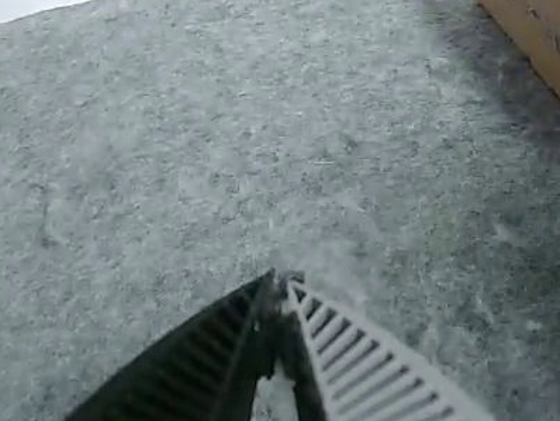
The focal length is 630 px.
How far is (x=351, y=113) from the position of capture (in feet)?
0.961

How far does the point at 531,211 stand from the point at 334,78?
0.122 meters

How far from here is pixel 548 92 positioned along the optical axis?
0.284m

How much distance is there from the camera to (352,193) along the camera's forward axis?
25.8 centimetres

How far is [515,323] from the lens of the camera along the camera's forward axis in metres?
0.210

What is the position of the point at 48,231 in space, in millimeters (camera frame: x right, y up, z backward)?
(-100, -9, -281)

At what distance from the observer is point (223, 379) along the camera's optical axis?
0.101 metres

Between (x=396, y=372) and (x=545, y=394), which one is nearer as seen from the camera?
(x=396, y=372)

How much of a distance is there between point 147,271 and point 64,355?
0.138 feet

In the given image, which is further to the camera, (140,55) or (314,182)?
(140,55)

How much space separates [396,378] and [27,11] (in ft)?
1.430

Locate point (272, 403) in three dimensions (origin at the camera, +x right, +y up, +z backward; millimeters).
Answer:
(-2, -62, -206)

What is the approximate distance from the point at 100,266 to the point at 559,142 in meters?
0.196

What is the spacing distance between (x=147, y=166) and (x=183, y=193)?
0.029 meters

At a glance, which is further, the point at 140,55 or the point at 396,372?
the point at 140,55

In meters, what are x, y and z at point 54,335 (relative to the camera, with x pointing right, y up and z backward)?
(-0.084, -0.046, -0.243)

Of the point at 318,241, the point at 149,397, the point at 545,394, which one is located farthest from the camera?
the point at 318,241

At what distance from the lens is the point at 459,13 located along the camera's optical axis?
1.105 feet

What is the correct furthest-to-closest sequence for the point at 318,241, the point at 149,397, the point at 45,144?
the point at 45,144
the point at 318,241
the point at 149,397

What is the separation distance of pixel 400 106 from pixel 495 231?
82 millimetres

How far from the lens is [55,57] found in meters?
0.382

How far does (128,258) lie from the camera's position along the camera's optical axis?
0.260 m

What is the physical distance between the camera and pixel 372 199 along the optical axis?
25.4 cm
